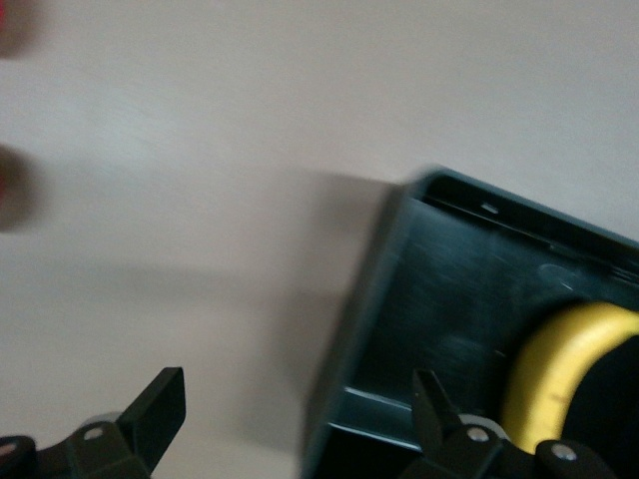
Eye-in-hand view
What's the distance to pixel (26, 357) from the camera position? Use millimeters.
Somewhere near 320 millimeters.
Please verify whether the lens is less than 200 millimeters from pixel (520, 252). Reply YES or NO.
NO.
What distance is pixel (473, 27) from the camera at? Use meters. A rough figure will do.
0.30 meters from the camera.
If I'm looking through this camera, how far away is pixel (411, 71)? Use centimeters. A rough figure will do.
About 30 centimeters.
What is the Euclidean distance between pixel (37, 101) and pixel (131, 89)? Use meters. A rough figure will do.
It's about 0.07 meters.
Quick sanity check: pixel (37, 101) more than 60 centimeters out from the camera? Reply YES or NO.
NO.
